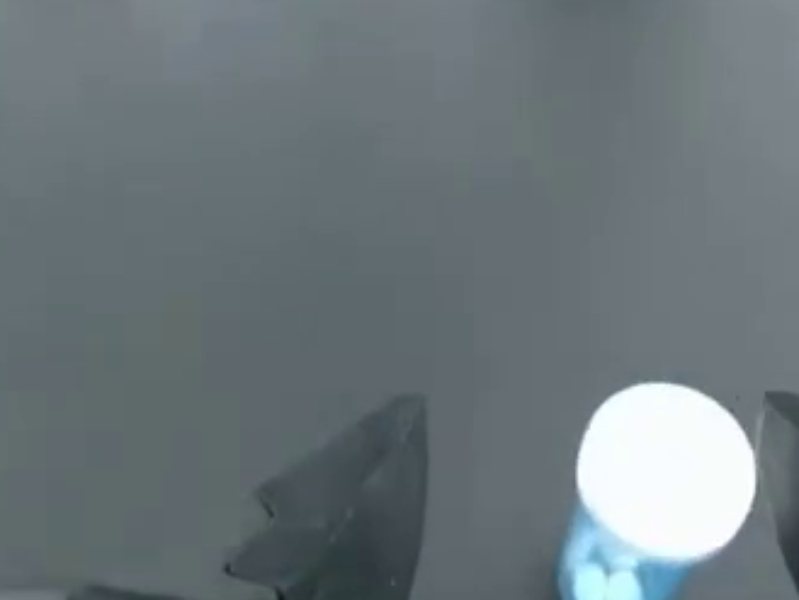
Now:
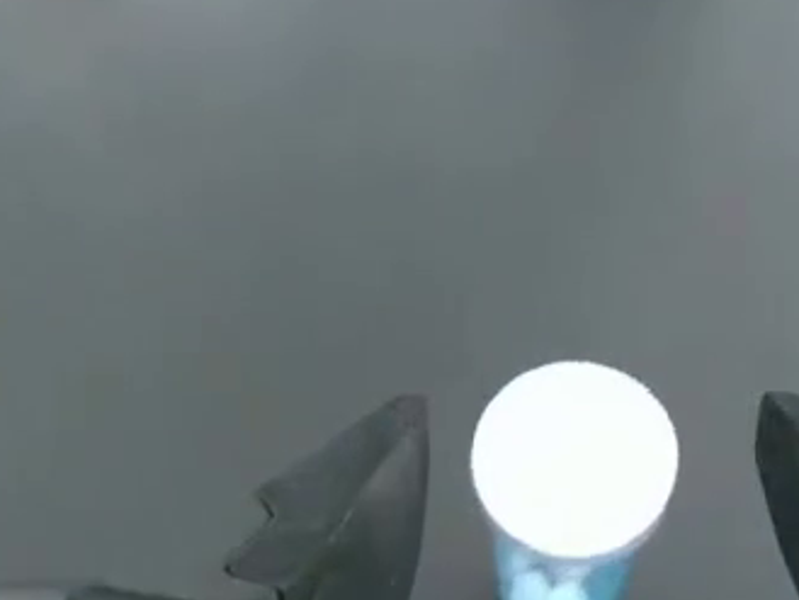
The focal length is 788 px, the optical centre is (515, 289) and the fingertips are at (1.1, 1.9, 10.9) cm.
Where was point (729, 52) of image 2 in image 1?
[722, 63]
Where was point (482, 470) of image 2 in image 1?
[589, 478]
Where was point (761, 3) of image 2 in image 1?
[748, 15]
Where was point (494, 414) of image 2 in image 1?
[596, 429]
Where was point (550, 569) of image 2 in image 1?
[605, 559]
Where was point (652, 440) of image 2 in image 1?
[730, 456]
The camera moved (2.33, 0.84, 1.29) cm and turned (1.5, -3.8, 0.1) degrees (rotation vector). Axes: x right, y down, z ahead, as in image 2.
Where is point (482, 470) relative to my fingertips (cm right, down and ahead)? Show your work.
Match in image 1: (589, 478)
Lens distortion: small
Corrected for the turn = (589, 478) rotated by (-1.5, 3.8, -0.1) degrees = (643, 502)
Parallax in x = 643 - 482 = 161 px
Pixels from centre = 643 - 515 = 128 px
Depth = (focal length * move right - pixels from centre * move ahead) / parallax = (788 * 2.33 - 128 * 1.29) / 161 = (1836.04 - 165.12) / 161 = 1670.92 / 161 = 10.4 cm
Right of the camera = (x - centre x) * depth / focal length = (482 - 515) * 10.4 / 788 = -0.4 cm
Down from the camera = (y - centre y) * depth / focal length = (470 - 289) * 10.4 / 788 = 2.4 cm
From the fingertips = (right, down, depth) - fingertips = (-0.4, 2.4, 10.4) - (1.1, 1.9, 10.9) = (-1.5, 0.5, -0.5) cm
Between the fingers? yes
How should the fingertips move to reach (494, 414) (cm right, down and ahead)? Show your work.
Match in image 1: (596, 429)
Lens distortion: small
Corrected for the turn = (596, 429) rotated by (-1.5, 3.8, -0.1) degrees = (650, 452)
Parallax in x = 650 - 494 = 156 px
Pixels from centre = 650 - 515 = 135 px
Depth = (focal length * move right - pixels from centre * move ahead) / parallax = (788 * 2.33 - 135 * 1.29) / 156 = (1836.04 - 174.15) / 156 = 1661.89 / 156 = 10.7 cm
Right of the camera = (x - centre x) * depth / focal length = (494 - 515) * 10.7 / 788 = -0.3 cm
Down from the camera = (y - centre y) * depth / focal length = (414 - 289) * 10.7 / 788 = 1.7 cm
From the fingertips = (right, down, depth) - fingertips = (-0.3, 1.7, 10.7) - (1.1, 1.9, 10.9) = (-1.4, -0.2, -0.2) cm
Between the fingers? yes
